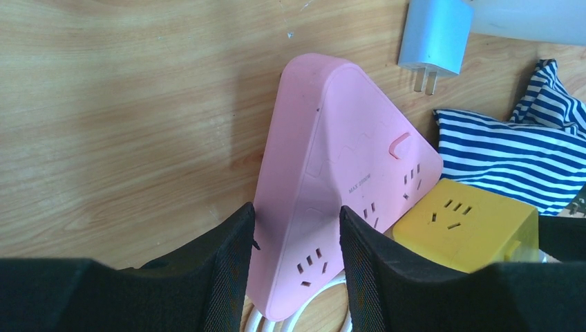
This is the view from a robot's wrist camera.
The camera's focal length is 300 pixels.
After an up-down flip of the picture, where would the charger at column 438, row 24 sit relative to the power strip at column 350, row 157: right or left?
Answer: right
The arm sets a ruler down so it separates the power strip at column 350, row 157 from the charger at column 438, row 24. Which side of the ruler is the charger at column 438, row 24 on in the image, left or right?
Answer: right
